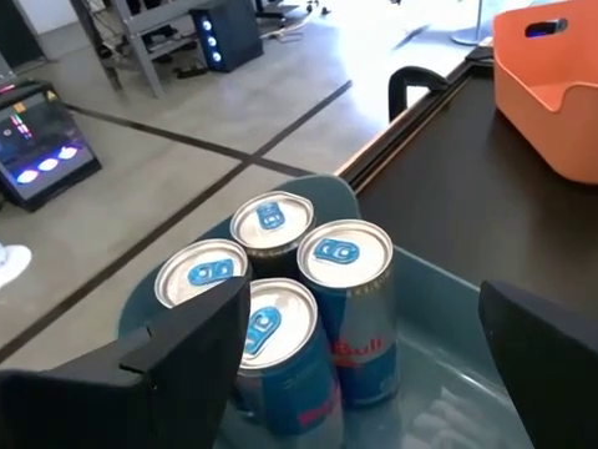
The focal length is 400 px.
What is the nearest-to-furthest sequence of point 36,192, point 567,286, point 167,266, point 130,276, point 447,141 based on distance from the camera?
point 167,266 < point 567,286 < point 447,141 < point 130,276 < point 36,192

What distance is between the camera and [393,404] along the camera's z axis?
28.5cm

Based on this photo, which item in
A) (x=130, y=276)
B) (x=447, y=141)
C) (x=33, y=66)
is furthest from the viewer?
(x=33, y=66)

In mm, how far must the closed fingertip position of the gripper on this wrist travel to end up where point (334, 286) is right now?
99

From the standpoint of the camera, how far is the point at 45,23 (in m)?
4.35

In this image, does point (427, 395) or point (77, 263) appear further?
point (77, 263)

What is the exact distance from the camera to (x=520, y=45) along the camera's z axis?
570 mm

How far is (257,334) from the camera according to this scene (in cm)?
19.4

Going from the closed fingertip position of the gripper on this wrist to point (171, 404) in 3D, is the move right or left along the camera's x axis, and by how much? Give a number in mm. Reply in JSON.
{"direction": "left", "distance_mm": 40}

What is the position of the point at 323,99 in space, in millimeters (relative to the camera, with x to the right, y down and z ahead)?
(168, -841, 2716)

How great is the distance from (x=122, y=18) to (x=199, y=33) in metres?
0.58

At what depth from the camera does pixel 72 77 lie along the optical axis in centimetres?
404.3

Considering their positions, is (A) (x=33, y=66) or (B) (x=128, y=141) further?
(A) (x=33, y=66)

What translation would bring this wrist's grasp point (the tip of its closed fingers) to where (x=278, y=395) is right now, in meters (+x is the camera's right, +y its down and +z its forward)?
(-0.028, 0.062, 0.084)

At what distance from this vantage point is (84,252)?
191.0 cm

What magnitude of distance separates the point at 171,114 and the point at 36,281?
1.56 metres

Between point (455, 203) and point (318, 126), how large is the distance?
81.95 inches

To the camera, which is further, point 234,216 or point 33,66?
point 33,66

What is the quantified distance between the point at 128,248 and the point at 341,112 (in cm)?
146.7

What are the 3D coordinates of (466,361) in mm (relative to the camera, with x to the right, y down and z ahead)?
(127, 103, 293)

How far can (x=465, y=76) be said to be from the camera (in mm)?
666

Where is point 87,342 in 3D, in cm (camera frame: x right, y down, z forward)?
(-75.3, 42.3, 149.3)

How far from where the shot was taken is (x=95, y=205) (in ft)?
7.25

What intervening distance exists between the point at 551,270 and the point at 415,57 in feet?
9.99

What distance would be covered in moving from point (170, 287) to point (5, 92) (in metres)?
2.49

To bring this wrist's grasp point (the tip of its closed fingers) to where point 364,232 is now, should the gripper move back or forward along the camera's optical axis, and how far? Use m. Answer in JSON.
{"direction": "forward", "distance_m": 0.123}

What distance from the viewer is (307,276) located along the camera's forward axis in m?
0.22
